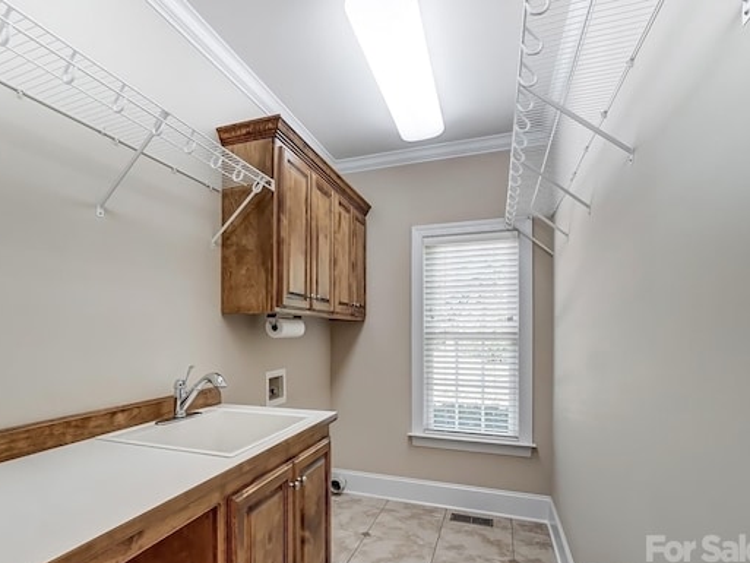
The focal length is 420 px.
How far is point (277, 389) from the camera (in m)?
2.637
